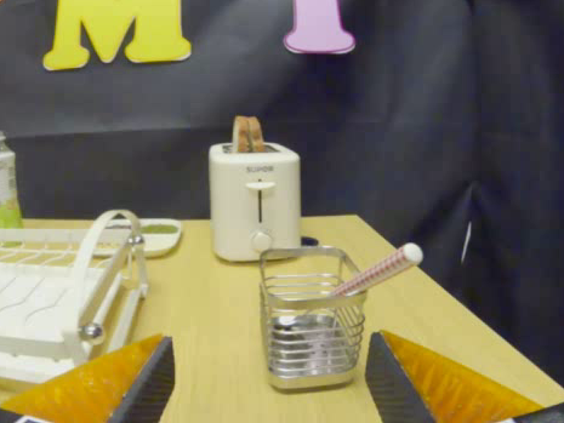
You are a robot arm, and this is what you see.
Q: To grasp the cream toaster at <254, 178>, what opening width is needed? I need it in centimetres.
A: About 12 cm, judging by the image.
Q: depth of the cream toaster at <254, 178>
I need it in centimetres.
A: 49 cm or so.
